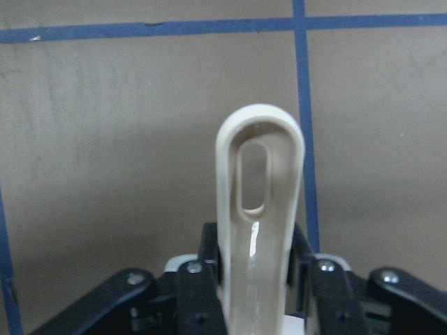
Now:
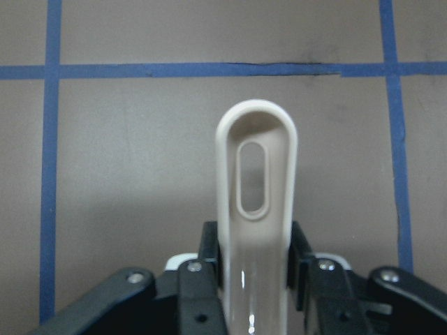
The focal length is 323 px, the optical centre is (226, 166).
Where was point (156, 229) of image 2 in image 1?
out of view
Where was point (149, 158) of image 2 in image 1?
out of view
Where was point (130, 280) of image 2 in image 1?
on the gripper
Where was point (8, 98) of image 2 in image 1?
out of view
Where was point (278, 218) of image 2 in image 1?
moved
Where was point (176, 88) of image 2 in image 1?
out of view
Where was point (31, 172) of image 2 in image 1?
out of view
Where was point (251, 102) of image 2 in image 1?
moved
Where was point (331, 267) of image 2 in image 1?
on the gripper
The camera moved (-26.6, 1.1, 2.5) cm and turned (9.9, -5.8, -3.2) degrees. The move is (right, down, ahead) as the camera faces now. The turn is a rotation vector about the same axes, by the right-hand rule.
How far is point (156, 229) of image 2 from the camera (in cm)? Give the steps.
In image 1: out of view, so can't triangulate
Estimated depth ~ 21.7 cm
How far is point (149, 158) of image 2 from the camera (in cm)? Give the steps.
In image 1: out of view, so can't triangulate
Estimated depth ~ 22.4 cm
